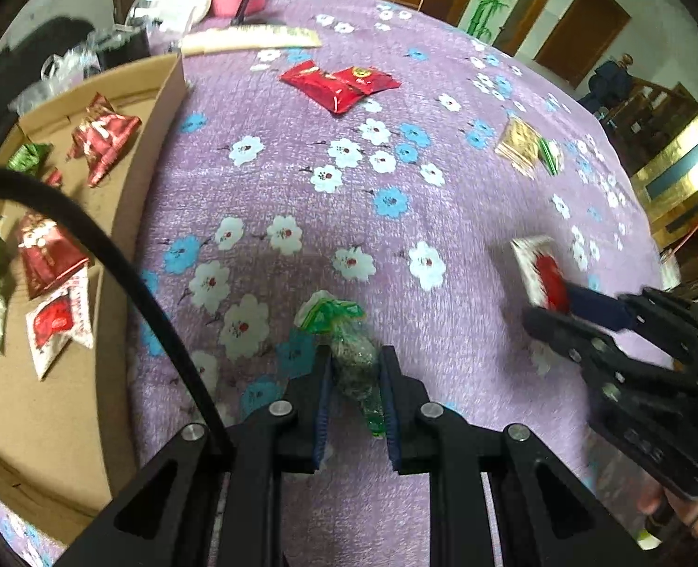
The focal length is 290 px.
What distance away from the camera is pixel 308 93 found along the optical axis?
0.183m

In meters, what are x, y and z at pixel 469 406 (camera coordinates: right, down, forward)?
(0.065, 0.067, 0.136)

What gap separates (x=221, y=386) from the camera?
0.376 ft

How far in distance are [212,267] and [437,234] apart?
129 mm

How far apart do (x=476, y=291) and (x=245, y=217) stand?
0.456 ft

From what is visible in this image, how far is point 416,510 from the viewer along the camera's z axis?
4.36 inches

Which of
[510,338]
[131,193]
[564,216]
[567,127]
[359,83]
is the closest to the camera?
[131,193]

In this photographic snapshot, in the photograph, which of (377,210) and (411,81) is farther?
(411,81)

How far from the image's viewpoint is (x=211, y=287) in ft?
0.422

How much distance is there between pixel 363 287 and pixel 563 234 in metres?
0.194

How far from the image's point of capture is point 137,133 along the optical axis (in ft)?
0.450

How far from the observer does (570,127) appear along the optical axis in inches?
11.06

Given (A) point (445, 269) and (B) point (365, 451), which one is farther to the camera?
(A) point (445, 269)

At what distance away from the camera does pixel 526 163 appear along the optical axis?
0.678 feet

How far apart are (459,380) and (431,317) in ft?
0.125

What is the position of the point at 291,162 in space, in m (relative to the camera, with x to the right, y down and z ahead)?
(-0.036, -0.073, 0.162)

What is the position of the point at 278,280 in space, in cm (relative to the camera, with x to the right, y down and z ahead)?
(-3.4, -0.2, 13.7)

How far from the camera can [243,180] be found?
152 mm

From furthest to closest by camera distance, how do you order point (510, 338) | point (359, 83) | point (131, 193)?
point (359, 83) > point (510, 338) > point (131, 193)

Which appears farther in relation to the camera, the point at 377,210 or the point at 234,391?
the point at 377,210

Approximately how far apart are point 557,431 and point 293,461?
184 millimetres

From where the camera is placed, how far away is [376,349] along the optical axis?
0.400 feet

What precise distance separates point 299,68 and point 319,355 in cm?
21.8
